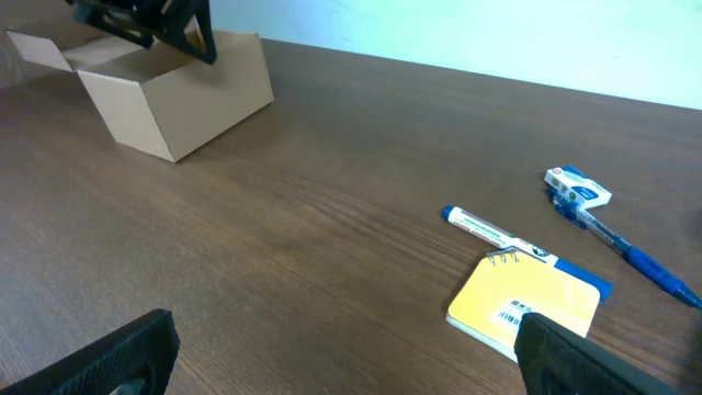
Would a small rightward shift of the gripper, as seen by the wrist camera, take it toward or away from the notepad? Toward
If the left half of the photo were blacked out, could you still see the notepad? Yes
